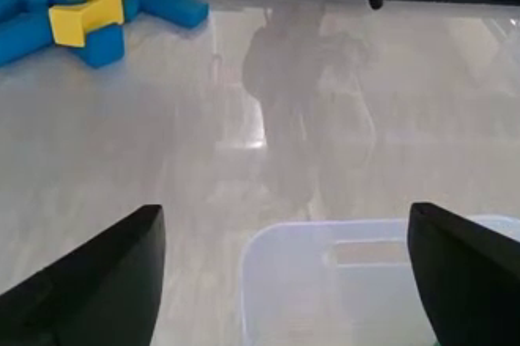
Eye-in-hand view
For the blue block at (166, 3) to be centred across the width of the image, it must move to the right.
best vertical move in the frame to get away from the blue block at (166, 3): down
